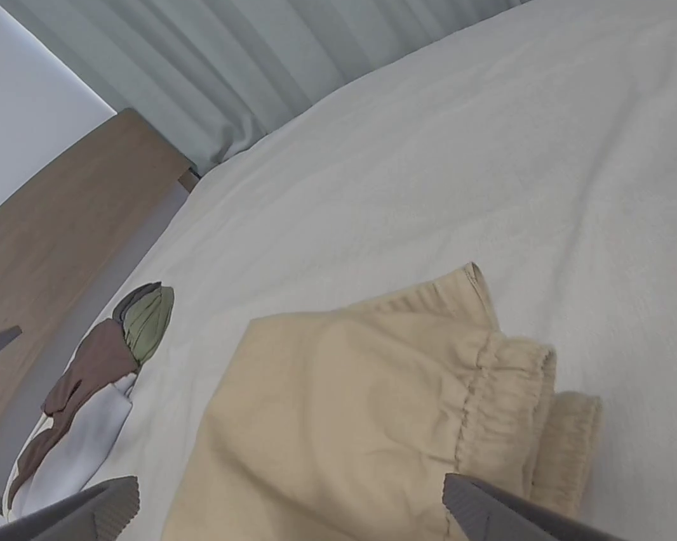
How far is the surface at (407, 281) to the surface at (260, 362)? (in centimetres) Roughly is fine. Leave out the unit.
13
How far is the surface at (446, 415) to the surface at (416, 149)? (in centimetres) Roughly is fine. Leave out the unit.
36
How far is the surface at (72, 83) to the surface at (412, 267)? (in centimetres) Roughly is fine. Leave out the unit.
162
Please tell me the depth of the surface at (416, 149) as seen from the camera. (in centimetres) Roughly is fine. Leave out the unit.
42
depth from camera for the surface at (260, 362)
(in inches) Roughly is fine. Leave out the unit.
10
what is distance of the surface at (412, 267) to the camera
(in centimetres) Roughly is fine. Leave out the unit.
27
